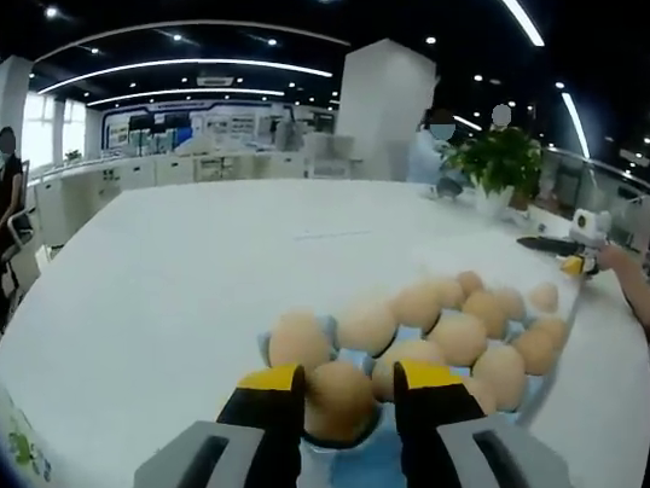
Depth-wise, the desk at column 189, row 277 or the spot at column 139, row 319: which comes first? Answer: The nearer one is the spot at column 139, row 319.
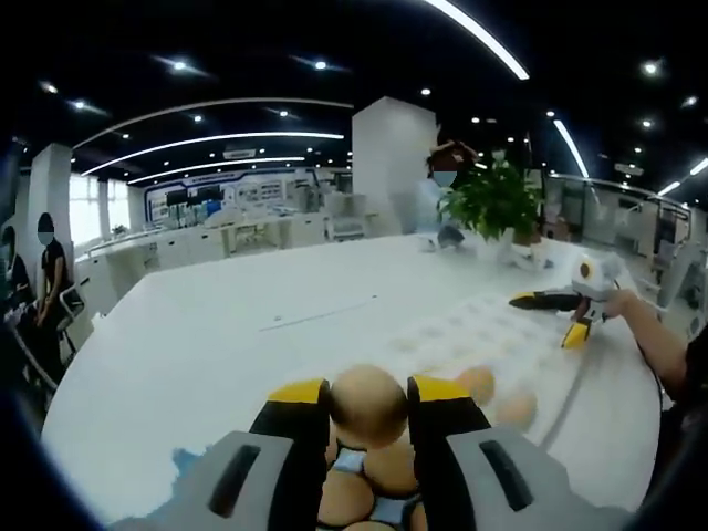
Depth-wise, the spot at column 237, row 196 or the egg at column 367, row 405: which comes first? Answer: The nearer one is the egg at column 367, row 405.
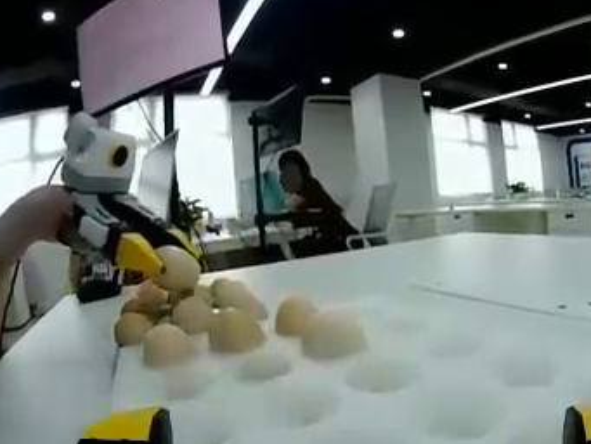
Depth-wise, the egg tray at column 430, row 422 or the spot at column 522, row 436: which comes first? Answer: The nearer one is the spot at column 522, row 436.
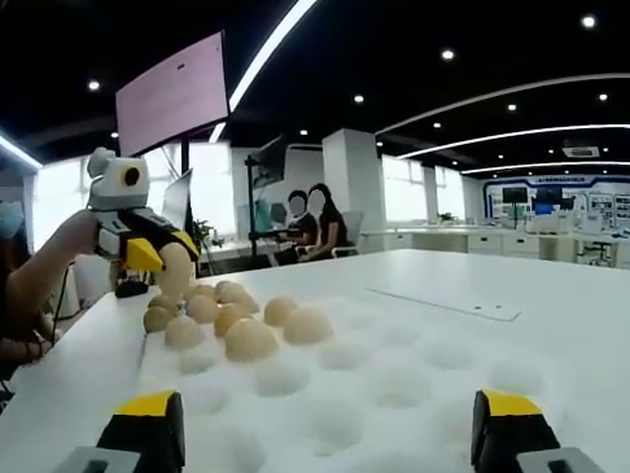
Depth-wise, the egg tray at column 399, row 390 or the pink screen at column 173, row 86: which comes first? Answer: The nearer one is the egg tray.
